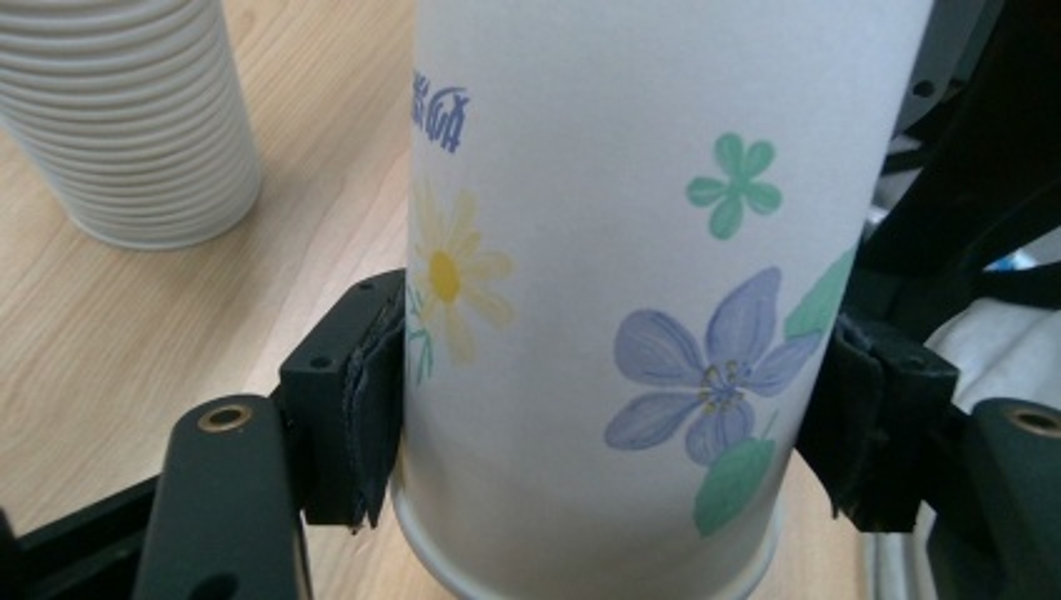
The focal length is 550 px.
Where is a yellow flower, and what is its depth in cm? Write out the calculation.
Location: (454, 273)
Edges: (462, 193), (462, 361)
Size in the image = 361 - 193 = 168 px
True size ~ 2.0 cm
Depth = focal length * true size / size in the image = 550 * 2.0 / 168 = 6.5 cm
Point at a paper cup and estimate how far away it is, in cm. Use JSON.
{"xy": [649, 136], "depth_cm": 5.1}
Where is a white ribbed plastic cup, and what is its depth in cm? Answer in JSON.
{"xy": [123, 111], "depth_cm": 16.6}
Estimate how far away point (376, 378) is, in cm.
7.9
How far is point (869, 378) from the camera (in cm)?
7.0
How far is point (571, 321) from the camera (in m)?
0.059
